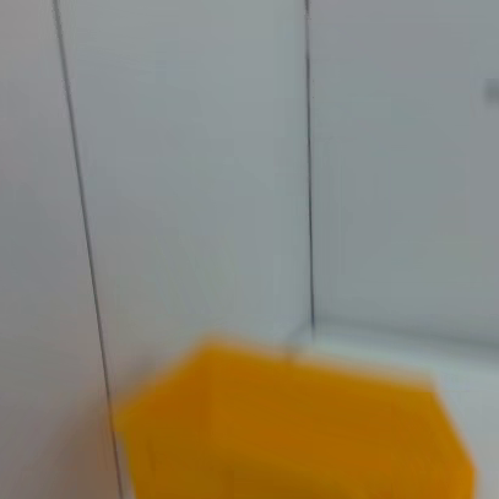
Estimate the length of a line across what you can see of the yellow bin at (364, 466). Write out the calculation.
True span ≈ 25.1 cm
Edges: (128, 458), (473, 474)
Span in the image = √((473 − 128)² + (474 − 458)²) = 345 px
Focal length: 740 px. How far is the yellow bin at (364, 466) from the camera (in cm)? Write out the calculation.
Distance = focal length × true span ÷ span in the image = 740 × 25.1 ÷ 345 = 53.8 cm
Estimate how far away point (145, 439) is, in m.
0.537
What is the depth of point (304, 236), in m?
0.900
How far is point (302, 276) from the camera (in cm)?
90.7
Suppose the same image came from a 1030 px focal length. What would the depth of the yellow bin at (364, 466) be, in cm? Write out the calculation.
Distance = focal length × true span ÷ span in the image = 1030 × 25.1 ÷ 345 = 74.9 cm
